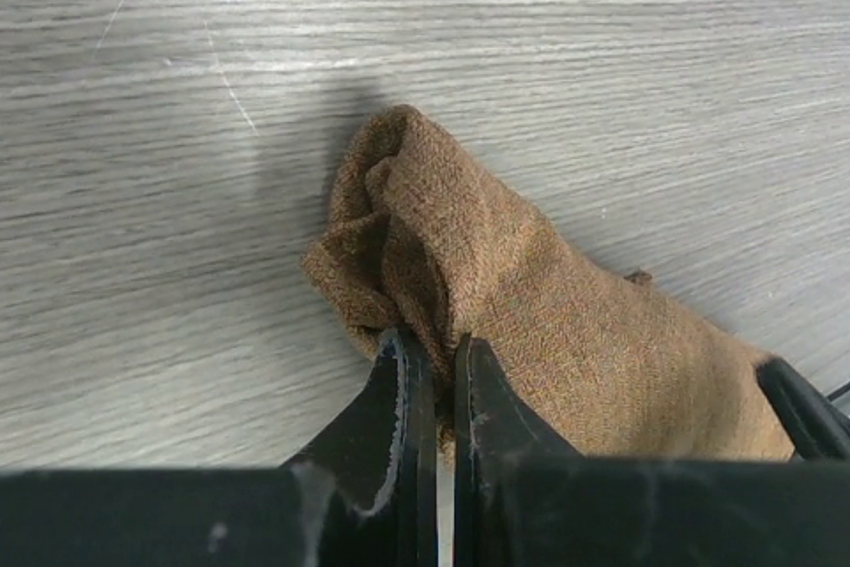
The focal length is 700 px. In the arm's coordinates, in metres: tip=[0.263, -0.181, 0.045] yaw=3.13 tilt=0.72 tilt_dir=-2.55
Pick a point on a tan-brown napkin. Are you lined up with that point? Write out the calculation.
Tan-brown napkin: at (430, 246)
Going straight down, the gripper lands at: (362, 279)
Gap right in the picture ≈ 0.000 m
Gap up in the picture ≈ 0.023 m
Picture right, in the arm's axes = (cos(yaw), sin(yaw)) = (cos(3.13), sin(3.13)) = (-1.000, 0.012)
Picture up, in the arm's axes = (-sin(yaw), cos(yaw)) = (-0.012, -1.000)
Move = gap right · picture right + gap up · picture up = 0.000 · (-1.000, 0.012) + 0.023 · (-0.012, -1.000) = (0.000, -0.023) m
Target = tip + move = (0.263, -0.181) + (0.000, -0.023) = (0.263, -0.204) m
Length of the move = √(0.000² + (-0.023)²) = 0.023 m
Lined up (within 0.02 m)? 0.023 ≥ 0.02, so no
